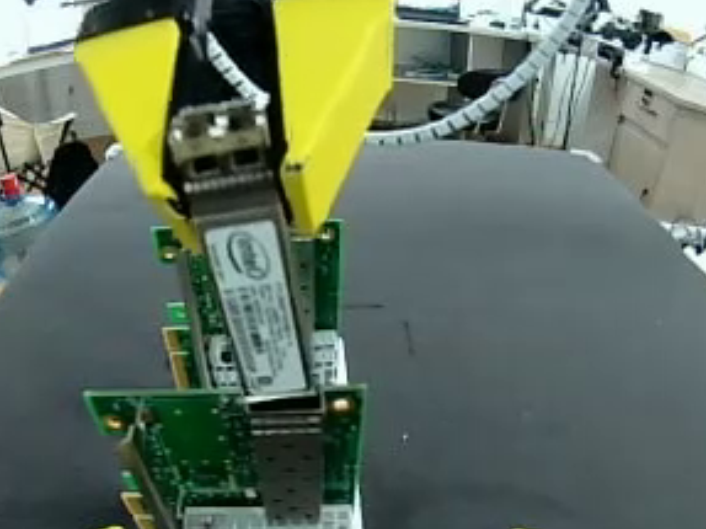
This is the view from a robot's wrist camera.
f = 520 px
Operator: Estimate how far from the lens the module seen at (x=249, y=276) is. In centimetres, please.
Robot: Around 8.9 cm.
Operator: If I'm looking through this camera, how far away is the port seen at (x=289, y=461)? In centimetres, please.
Robot: Around 10.4 cm.
Operator: Tell which is farther away: point (x=537, y=237) or point (x=75, y=323).
Robot: Point (x=537, y=237).
Operator: Which one is closer up, point (x=389, y=385) or point (x=138, y=441)?
Robot: Point (x=138, y=441).
Operator: Depth of point (x=613, y=45) minus depth of point (x=261, y=259)? In centimetres, please.
Robot: Around 178.0 cm.
Operator: Please report the distance between the lens and point (x=626, y=362). In centimetres, please.
Robot: Around 34.3 cm.
